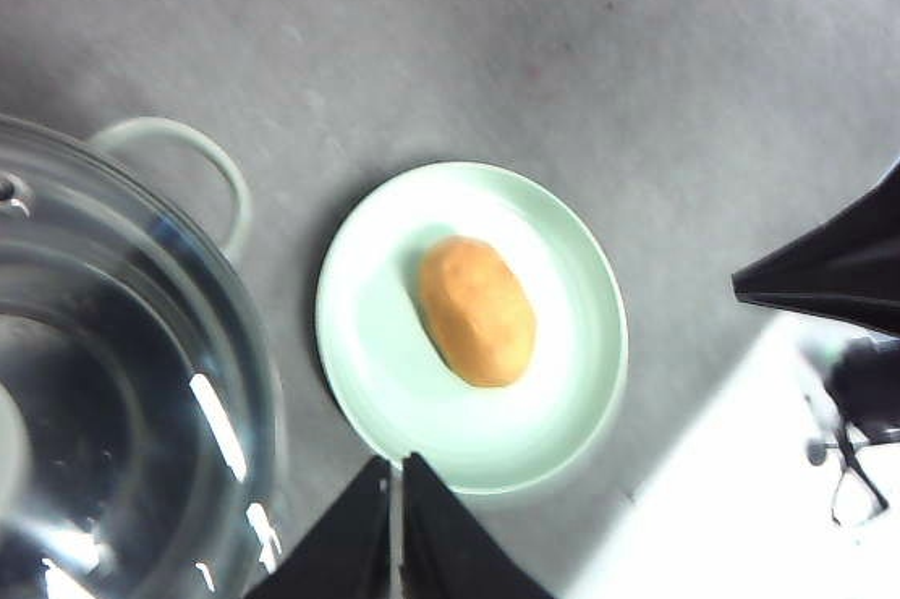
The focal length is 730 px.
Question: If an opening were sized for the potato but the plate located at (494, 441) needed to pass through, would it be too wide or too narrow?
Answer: too narrow

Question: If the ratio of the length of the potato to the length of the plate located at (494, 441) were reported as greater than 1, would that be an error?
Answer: yes

